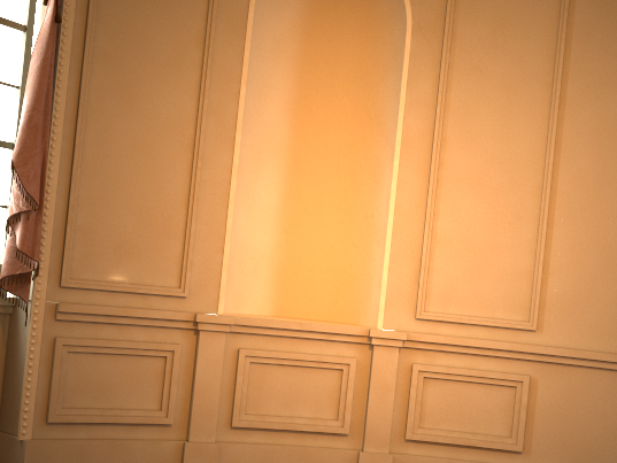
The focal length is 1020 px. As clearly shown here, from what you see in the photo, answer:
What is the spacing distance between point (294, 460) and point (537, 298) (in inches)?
66.3

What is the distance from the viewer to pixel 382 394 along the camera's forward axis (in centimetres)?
586

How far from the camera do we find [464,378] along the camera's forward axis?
5.87 metres

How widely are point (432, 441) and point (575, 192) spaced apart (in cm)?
167

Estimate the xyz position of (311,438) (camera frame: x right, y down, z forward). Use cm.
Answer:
(2, 120, 587)

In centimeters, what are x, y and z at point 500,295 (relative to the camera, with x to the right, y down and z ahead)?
(112, 38, 589)

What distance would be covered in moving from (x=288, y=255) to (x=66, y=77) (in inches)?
68.6

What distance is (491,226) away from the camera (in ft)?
19.4

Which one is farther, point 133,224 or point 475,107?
point 475,107

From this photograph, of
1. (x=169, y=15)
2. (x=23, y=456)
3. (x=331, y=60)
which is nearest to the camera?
(x=23, y=456)

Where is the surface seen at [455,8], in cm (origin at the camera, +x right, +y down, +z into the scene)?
(87, -131, 601)

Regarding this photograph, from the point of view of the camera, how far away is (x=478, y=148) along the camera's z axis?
19.5ft

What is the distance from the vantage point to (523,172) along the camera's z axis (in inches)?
233

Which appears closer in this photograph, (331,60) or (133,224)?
(133,224)

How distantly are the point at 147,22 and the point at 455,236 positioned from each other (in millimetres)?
2098

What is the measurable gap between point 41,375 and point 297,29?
8.49 ft

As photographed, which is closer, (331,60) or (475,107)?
(475,107)

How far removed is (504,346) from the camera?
5818 mm

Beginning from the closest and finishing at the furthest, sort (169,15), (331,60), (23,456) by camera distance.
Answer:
1. (23,456)
2. (169,15)
3. (331,60)

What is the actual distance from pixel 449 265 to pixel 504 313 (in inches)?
16.7

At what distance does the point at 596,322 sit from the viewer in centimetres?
574

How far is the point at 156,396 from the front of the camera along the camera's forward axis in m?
5.64

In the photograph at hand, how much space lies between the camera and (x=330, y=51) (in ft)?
21.0
